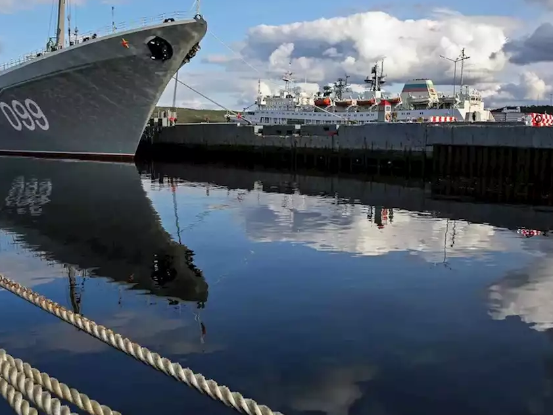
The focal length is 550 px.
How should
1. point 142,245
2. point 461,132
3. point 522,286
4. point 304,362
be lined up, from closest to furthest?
point 304,362
point 522,286
point 142,245
point 461,132

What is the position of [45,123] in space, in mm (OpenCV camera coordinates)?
(-19856, -7195, 47483)

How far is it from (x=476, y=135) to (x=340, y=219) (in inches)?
741

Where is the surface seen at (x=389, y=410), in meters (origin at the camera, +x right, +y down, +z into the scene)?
(1.53, 2.73, 7.29)

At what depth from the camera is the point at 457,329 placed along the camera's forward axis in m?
10.4

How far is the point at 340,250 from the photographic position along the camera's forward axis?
1743 cm

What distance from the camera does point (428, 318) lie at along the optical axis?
1092 cm

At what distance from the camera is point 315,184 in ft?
126

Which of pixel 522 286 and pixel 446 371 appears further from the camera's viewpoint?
pixel 522 286

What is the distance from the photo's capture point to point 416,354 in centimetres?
916

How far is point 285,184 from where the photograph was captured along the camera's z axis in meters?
39.1

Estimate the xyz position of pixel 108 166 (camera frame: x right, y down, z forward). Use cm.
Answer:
(-1482, -363, 4857)

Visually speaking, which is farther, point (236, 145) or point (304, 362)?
point (236, 145)

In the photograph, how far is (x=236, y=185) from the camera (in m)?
38.9

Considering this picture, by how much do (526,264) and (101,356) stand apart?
469 inches

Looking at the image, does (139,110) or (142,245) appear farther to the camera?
(139,110)

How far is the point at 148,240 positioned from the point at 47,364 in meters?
10.7

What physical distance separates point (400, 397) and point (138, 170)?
47.2 metres

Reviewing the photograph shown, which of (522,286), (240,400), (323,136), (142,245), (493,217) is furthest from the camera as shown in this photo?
(323,136)

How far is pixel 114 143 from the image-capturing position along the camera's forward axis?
48.0 meters

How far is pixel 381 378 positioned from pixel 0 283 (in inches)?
215

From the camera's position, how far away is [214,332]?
1021 centimetres

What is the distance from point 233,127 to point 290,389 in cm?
5509
